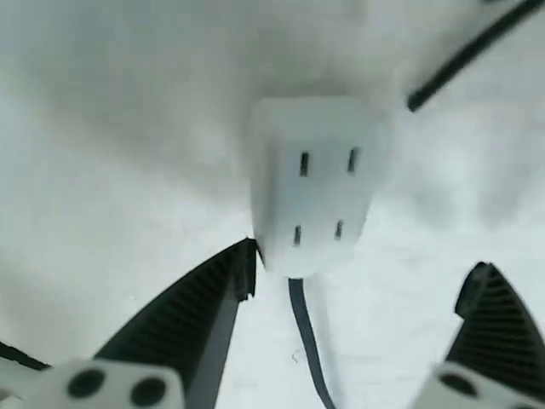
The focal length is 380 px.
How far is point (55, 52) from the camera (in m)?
0.108
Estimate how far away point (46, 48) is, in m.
0.108
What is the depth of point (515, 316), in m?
0.093
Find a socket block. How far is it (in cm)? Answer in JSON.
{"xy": [314, 187], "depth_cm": 10.4}
